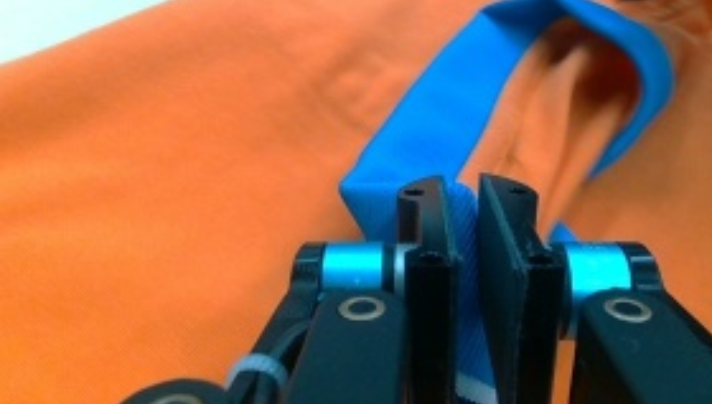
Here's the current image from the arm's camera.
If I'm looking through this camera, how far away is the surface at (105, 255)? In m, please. 0.163 m
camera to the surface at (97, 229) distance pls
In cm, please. 16.9 cm
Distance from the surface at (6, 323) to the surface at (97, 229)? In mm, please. 34 mm
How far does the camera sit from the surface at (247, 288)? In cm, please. 16.0 cm
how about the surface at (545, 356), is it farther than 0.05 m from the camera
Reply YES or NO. YES
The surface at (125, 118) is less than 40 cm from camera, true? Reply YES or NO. YES
